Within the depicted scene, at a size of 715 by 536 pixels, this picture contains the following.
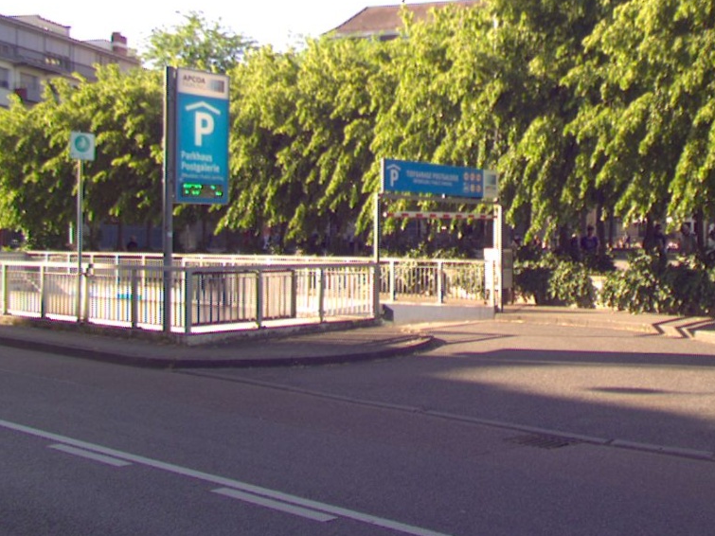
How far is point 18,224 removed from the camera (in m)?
37.8

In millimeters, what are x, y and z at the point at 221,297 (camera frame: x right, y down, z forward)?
(-1974, 421, 14038)

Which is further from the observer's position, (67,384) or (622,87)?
(622,87)

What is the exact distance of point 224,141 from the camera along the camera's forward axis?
14.9m

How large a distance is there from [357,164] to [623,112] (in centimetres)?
1015

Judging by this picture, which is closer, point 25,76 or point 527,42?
point 527,42

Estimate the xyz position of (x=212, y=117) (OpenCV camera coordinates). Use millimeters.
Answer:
(-2236, -2274, 14723)

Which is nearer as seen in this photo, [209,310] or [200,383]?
[200,383]

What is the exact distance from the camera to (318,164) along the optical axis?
90.8 ft

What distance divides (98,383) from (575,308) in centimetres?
1193

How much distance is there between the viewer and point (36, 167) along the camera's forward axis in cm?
3498

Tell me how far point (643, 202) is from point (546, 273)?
3627mm

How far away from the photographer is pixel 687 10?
15.7 m

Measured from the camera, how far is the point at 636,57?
1736 centimetres

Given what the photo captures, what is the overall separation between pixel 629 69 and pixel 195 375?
386 inches

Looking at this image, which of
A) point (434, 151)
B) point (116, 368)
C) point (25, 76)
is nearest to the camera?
point (116, 368)

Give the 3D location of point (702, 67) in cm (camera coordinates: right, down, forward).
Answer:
(588, -331, 1567)

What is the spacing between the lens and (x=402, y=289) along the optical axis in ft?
82.2

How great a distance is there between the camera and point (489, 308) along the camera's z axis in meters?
21.2

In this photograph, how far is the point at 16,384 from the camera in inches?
424

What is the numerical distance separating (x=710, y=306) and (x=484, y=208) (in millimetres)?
6165

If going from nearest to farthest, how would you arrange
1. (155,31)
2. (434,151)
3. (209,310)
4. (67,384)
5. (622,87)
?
(67,384) < (209,310) < (622,87) < (434,151) < (155,31)

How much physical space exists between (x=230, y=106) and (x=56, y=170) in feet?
69.4
